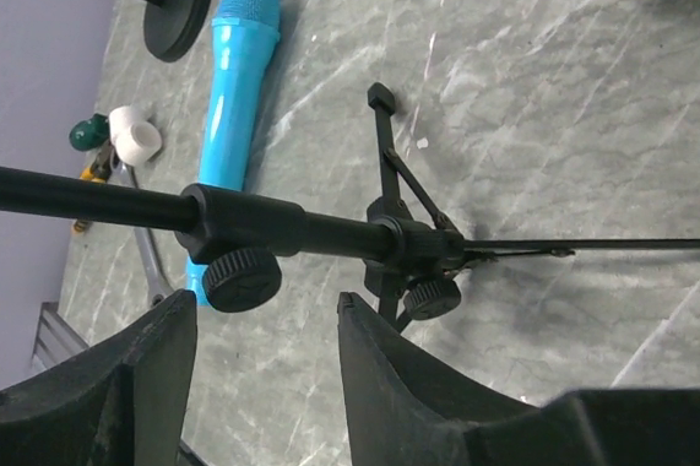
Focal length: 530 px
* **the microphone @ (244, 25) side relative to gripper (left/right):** left
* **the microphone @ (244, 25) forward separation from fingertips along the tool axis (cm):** 26.1
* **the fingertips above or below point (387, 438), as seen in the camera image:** above
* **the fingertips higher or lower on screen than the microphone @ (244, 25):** lower
